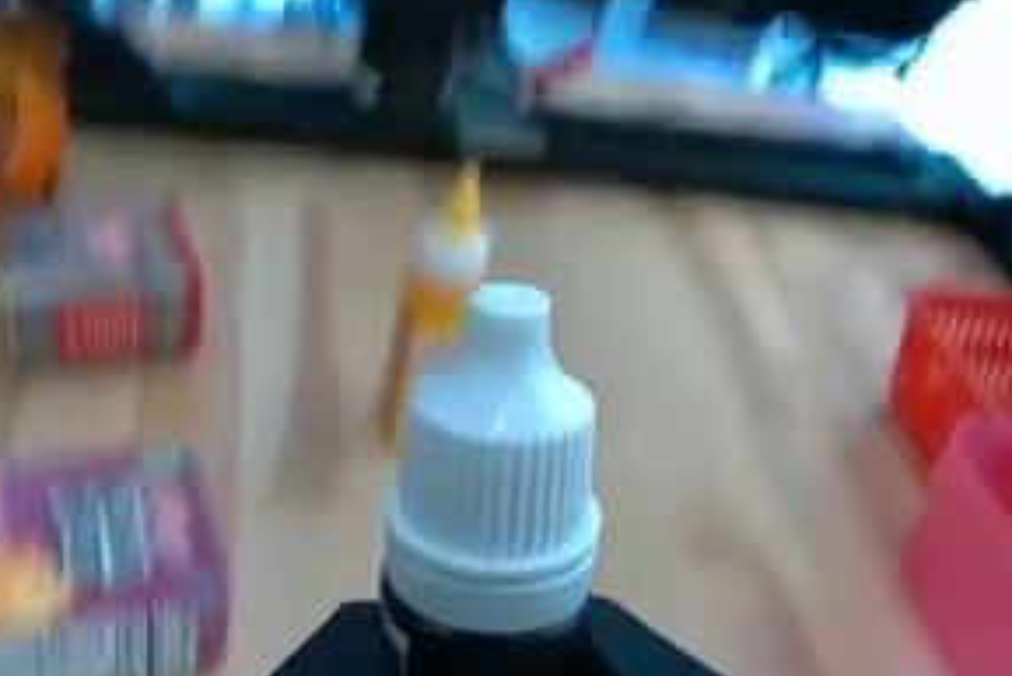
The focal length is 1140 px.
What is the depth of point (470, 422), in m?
0.085
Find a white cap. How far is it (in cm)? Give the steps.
Pixel: (491, 502)
Opposite edges: (493, 285), (493, 632)
Apparent size = 632 - 285 = 347 px
Real size: about 2.7 cm
Depth = focal length * real size / apparent size = 1140 * 2.7 / 347 = 8.9 cm
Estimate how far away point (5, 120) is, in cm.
50.0
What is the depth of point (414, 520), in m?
0.089
